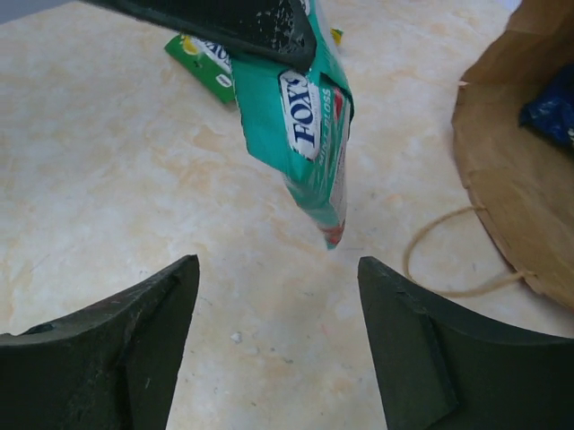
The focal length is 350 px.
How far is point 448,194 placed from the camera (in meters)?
0.332

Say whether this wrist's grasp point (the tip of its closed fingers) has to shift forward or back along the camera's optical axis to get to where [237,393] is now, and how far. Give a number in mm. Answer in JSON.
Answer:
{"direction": "forward", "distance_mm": 99}

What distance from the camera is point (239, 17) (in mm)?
114

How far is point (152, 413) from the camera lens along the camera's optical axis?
100 mm

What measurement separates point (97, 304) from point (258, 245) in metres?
0.212

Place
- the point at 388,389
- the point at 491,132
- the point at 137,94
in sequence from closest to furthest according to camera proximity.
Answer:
the point at 388,389, the point at 491,132, the point at 137,94

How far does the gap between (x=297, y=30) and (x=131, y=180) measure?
263 millimetres

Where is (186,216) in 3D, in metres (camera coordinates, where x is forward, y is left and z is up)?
(0.317, 0.091, 0.001)

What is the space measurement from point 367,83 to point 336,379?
0.318 metres

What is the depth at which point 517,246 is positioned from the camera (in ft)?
0.986

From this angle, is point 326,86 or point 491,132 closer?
point 326,86

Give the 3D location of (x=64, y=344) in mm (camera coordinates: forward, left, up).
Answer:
(63, 40, -23)

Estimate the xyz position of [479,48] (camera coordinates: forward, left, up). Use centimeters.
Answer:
(44.2, -24.5, 21.5)

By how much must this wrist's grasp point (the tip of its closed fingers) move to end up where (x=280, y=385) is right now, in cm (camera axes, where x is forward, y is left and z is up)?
(10.2, 0.1, -10.0)

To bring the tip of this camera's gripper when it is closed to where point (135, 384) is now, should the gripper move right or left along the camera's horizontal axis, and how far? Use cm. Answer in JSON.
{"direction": "left", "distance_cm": 3.5}

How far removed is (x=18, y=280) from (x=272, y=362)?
0.219 m

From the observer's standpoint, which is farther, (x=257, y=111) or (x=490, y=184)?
(x=490, y=184)

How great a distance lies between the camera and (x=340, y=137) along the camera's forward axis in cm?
15.2

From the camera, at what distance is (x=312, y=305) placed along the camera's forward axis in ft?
0.916

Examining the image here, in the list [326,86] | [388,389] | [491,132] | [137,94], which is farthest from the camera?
[137,94]

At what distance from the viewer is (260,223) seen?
314 mm

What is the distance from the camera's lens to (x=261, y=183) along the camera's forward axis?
0.336 meters

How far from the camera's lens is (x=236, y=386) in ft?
0.820

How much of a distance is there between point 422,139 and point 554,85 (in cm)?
13.2

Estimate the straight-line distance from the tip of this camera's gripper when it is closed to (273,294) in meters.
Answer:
0.141

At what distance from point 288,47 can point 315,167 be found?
4.3cm
